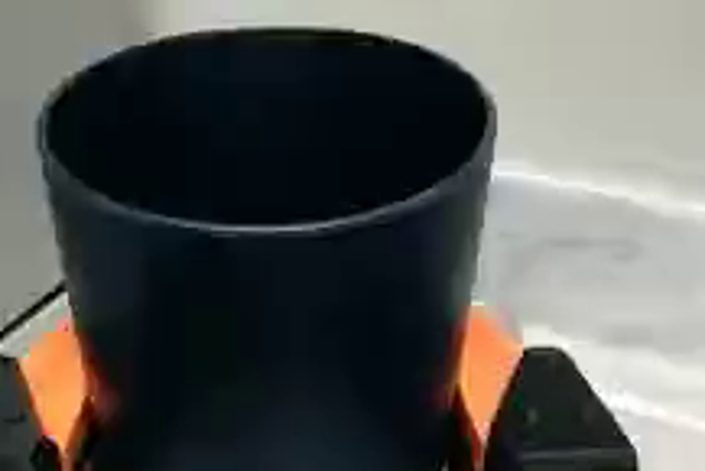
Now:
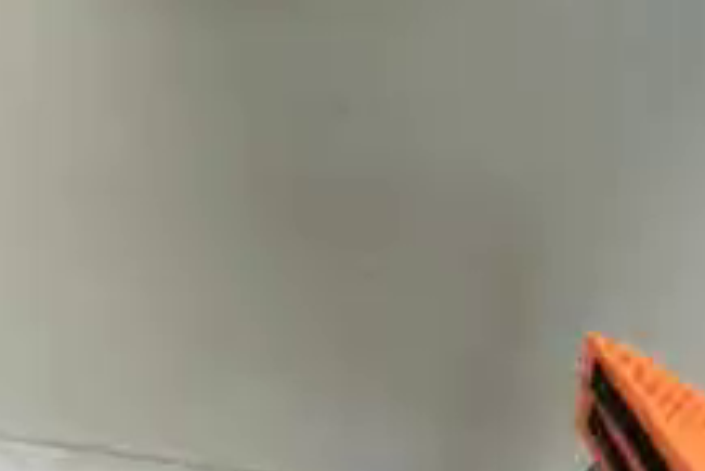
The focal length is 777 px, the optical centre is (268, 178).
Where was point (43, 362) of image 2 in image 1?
[560, 50]
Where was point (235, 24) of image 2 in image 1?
out of view
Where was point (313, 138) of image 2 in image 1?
out of view
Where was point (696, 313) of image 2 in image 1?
out of view
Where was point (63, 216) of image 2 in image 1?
out of view
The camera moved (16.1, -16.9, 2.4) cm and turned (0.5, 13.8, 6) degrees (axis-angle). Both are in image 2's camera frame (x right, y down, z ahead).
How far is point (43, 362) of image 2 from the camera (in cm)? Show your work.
In image 1: (560, 50)
Lens distortion: small
Corrected for the turn = (560, 50) rotated by (-0.5, -13.8, -6) degrees = (347, 45)
Shift in y = 45 - 362 = -317 px
Pixels from centre = 45 - 178 = -133 px
Depth = (focal length × move down - pixels from centre × move ahead) / shift = (777 × (-16.9) - (-133) × 2.4) / (-317) = (-13131.3 - (-319.2)) / (-317) = -12812.1 / (-317) = 40.4 cm
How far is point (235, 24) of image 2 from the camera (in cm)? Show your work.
In image 1: out of view, so can't triangulate
Depth by eye ≈ 31.0 cm
